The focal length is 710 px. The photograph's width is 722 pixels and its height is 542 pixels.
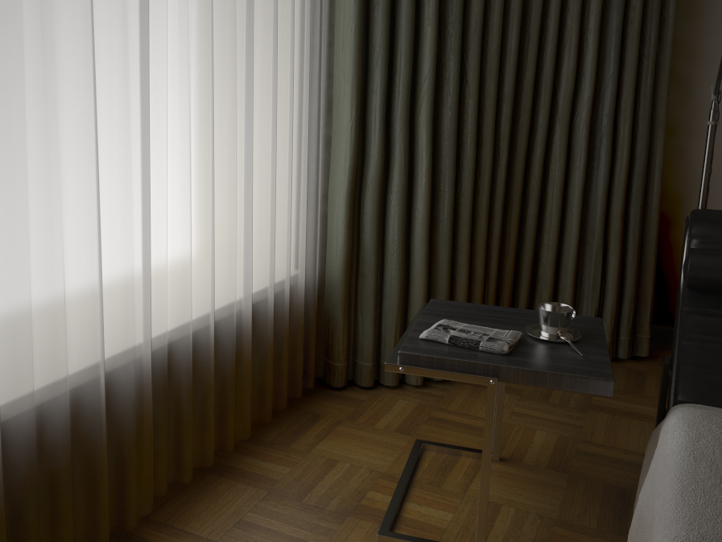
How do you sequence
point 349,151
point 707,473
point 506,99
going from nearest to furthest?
1. point 707,473
2. point 349,151
3. point 506,99

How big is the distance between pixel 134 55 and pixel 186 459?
112 centimetres

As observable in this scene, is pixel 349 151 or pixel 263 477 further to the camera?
pixel 349 151

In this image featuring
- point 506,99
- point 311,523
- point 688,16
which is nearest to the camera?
point 311,523

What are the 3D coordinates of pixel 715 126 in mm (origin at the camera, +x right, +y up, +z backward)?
(1285, 523, -2560)

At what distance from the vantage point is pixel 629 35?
9.55 ft

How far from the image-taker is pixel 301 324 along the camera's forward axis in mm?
2582

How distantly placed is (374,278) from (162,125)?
1192mm

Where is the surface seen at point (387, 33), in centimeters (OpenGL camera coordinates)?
(10, 85, -250)

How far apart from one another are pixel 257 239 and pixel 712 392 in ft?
4.66

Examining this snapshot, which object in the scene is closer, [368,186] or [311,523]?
[311,523]

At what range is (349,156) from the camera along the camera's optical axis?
8.45 ft

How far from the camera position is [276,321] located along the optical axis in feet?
8.12

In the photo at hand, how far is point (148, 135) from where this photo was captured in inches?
67.1

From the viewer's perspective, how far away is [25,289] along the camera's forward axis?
1447 mm

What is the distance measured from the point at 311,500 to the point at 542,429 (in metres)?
0.93

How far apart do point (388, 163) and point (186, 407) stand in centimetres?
119

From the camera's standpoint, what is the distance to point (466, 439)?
2.48m

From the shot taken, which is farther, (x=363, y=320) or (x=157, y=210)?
(x=363, y=320)

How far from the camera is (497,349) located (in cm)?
180

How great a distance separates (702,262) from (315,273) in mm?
1295

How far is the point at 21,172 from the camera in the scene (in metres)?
1.39

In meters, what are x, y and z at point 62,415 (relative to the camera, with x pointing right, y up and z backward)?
(-0.66, -0.32, -1.58)
